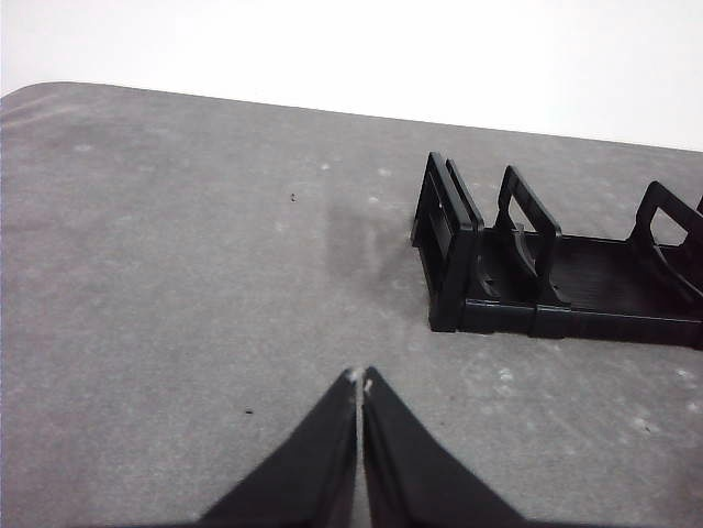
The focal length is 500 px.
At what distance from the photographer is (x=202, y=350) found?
287 mm

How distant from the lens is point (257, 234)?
0.402m

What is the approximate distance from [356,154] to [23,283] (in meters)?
0.360

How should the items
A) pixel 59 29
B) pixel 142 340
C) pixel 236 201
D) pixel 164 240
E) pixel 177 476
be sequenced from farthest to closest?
pixel 59 29 > pixel 236 201 > pixel 164 240 > pixel 142 340 > pixel 177 476

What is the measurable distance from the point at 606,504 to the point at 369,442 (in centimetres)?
19.1

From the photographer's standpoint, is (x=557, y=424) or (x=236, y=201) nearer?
(x=557, y=424)

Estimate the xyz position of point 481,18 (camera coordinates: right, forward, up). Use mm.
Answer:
(159, 655, 321)

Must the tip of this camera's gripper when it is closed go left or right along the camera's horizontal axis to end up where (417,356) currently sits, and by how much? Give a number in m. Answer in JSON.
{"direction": "right", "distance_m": 0.035}

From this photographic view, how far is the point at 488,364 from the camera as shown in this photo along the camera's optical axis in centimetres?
30.7

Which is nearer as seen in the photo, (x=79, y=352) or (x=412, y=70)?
(x=79, y=352)

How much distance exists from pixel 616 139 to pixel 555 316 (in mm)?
545

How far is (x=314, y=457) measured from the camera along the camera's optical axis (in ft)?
0.270

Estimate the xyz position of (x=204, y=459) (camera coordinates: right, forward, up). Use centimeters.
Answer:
(-7.1, 23.0, -9.0)

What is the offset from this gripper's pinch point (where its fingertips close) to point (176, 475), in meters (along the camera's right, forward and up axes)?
(-0.082, 0.099, -0.064)

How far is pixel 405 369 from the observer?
0.968 feet

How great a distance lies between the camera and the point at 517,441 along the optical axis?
0.261m

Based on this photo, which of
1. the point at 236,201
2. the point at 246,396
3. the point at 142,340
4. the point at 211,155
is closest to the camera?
the point at 246,396

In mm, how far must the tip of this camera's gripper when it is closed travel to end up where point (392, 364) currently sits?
177

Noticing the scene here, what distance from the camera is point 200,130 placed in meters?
0.580

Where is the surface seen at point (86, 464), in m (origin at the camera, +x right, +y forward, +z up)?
(-0.121, 0.221, -0.088)

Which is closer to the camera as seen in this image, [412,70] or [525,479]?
[525,479]

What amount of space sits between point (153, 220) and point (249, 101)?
35.0 cm

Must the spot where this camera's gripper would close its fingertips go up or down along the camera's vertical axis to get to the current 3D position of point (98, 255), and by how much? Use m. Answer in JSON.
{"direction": "up", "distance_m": 0.036}

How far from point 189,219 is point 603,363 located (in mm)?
324

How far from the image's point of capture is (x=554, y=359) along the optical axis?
0.320m

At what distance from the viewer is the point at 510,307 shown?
1.067ft

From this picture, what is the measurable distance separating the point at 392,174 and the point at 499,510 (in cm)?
49.1
